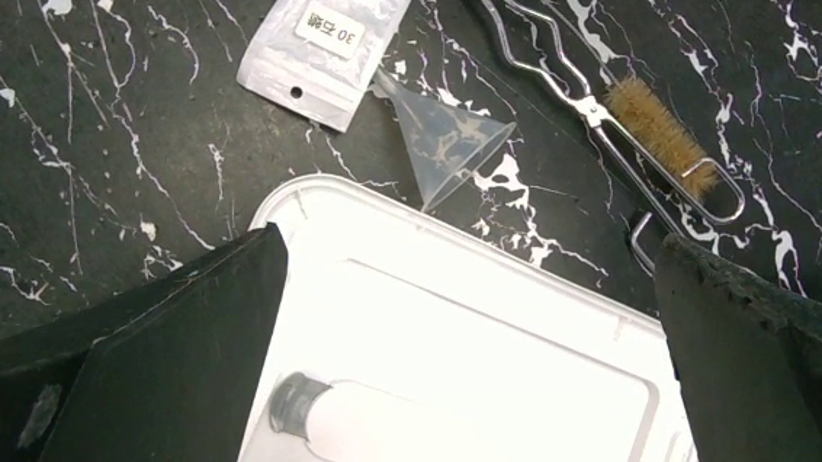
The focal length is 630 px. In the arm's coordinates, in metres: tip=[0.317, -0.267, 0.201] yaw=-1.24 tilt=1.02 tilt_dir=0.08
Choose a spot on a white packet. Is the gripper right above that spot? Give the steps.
White packet: at (328, 47)
Spot straight below the gripper: (338, 235)
Gap right in the image ≈ -0.009 m
Gap up in the image ≈ 0.092 m
Image right, in the arm's axes = (cos(yaw), sin(yaw)) = (cos(-1.24), sin(-1.24)) = (0.325, -0.946)
Image up, in the arm's axes = (-sin(yaw), cos(yaw)) = (0.946, 0.325)
Move = gap right × image right + gap up × image up = -0.009 × (0.325, -0.946) + 0.092 × (0.946, 0.325) = (0.084, 0.038) m
New position = tip + move = (0.317, -0.267) + (0.084, 0.038) = (0.401, -0.229) m
Distance to move = √(0.084² + 0.038²) = 0.092 m
Lined up (within 0.02 m)? 0.092 ≥ 0.02, so no
